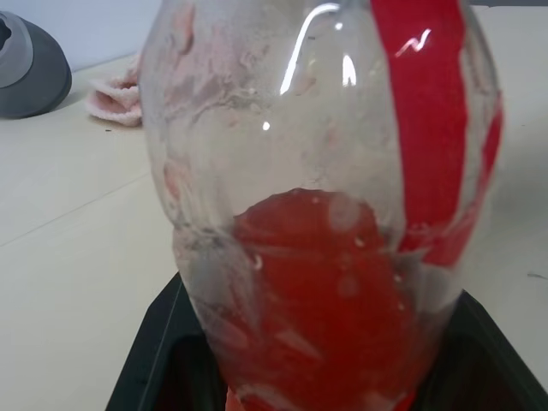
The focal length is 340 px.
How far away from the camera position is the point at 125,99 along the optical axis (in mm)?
316

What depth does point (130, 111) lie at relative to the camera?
32.6 centimetres

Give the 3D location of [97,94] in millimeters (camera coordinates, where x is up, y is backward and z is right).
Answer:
(121, -357, -187)

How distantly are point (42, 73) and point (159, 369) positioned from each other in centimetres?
44.0

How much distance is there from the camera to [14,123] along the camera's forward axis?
376mm

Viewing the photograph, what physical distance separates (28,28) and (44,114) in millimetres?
90

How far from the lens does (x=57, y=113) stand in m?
0.388

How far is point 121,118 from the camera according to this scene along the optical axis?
32.6 centimetres

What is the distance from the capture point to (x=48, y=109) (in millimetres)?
393

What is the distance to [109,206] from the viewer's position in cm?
23.5

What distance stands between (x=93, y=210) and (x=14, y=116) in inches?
10.01

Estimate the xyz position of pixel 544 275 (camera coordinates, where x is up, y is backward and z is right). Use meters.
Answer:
(-0.030, -0.148, 0.120)

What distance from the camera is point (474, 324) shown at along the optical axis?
0.068 meters
